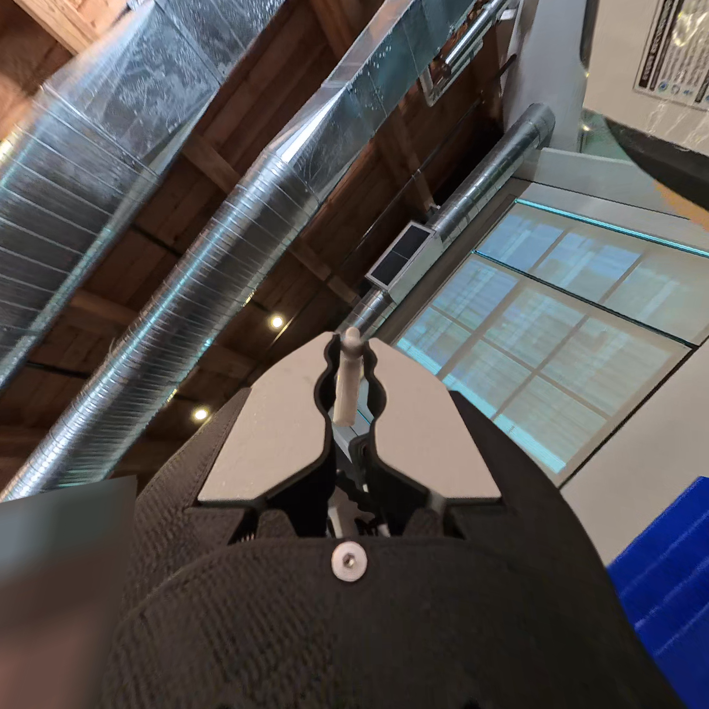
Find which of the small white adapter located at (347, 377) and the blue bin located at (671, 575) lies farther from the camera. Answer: The blue bin.
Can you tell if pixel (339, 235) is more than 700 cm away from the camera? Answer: Nope.
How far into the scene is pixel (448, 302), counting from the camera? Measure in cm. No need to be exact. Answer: 335 cm.
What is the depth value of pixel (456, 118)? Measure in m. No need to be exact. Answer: 3.02 m.
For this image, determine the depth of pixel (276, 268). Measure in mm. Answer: 2787 mm.
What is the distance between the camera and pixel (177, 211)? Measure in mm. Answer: 2092 mm.
